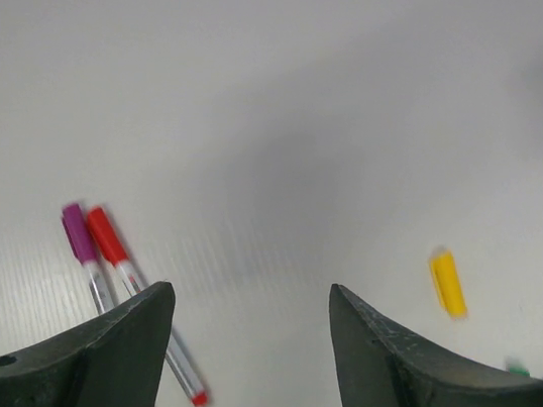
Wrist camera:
I need to move sideways to line up with the red-capped pen at (100,227), and the move is 4 inches left.
I need to move sideways to line up with the yellow cap at (443,265), and the move is 4 inches right.
I need to move sideways to line up with the purple pen at (80,239), and the move is 5 inches left.
In the pointing direction, the distance still to close between the jaws and the yellow cap at (443,265) is 3 inches.
